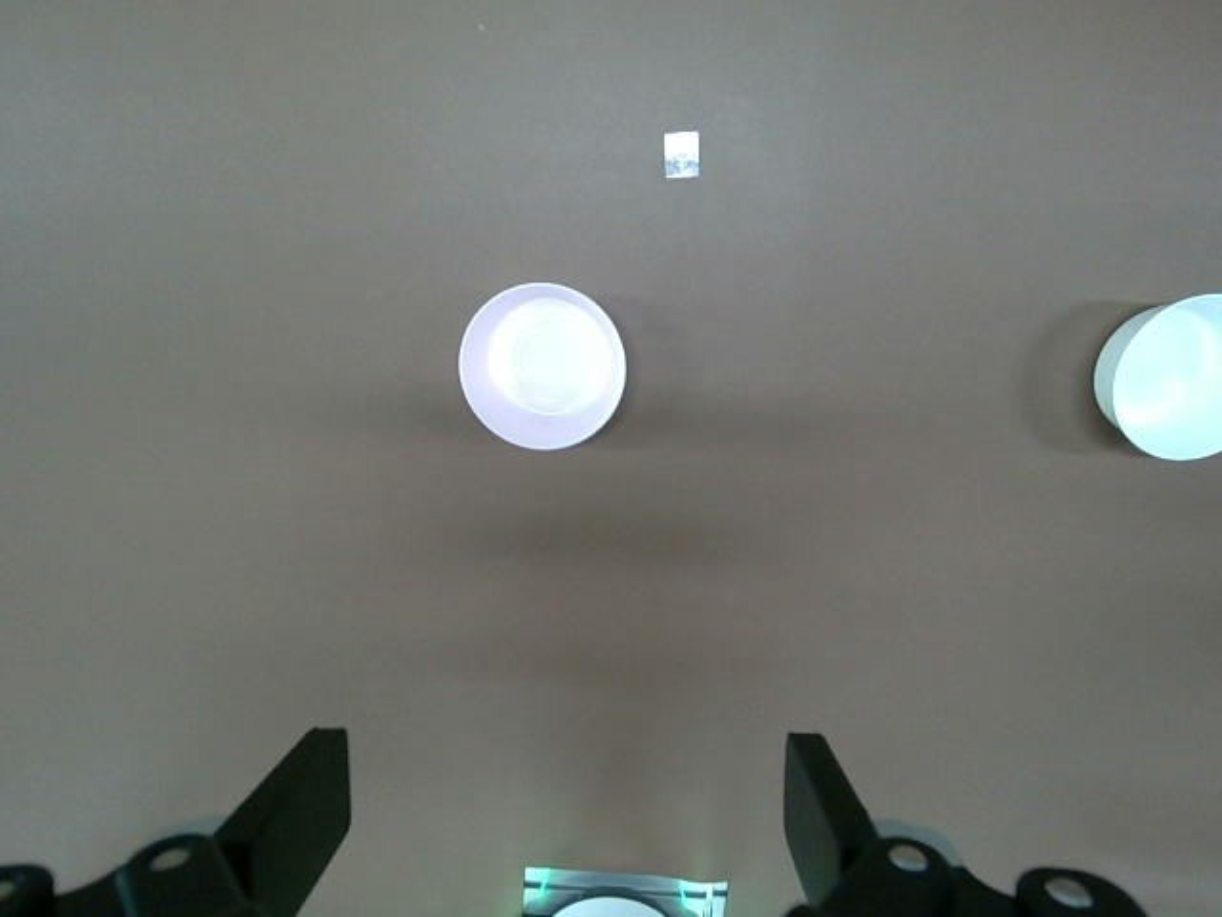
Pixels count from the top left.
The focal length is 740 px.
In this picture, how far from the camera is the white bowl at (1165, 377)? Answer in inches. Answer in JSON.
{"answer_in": 21.7}
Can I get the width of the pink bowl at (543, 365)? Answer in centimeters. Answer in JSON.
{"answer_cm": 12.4}
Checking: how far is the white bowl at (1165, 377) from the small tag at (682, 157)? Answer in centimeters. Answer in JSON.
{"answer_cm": 39.7}
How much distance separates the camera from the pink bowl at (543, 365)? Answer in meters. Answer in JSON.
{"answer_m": 0.564}
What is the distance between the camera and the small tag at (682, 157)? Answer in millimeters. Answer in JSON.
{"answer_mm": 526}
